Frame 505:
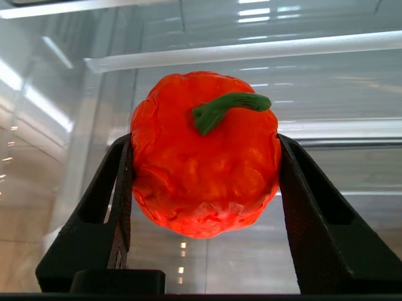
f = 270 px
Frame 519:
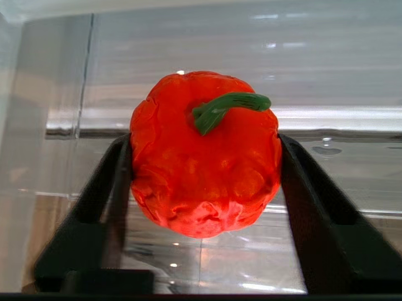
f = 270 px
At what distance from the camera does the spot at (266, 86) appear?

It's about 210 millimeters away.

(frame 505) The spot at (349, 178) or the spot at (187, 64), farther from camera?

The spot at (349, 178), I'd say.

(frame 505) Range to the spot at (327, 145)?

343 millimeters.

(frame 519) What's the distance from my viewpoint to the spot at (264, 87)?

Maybe 210 millimeters.

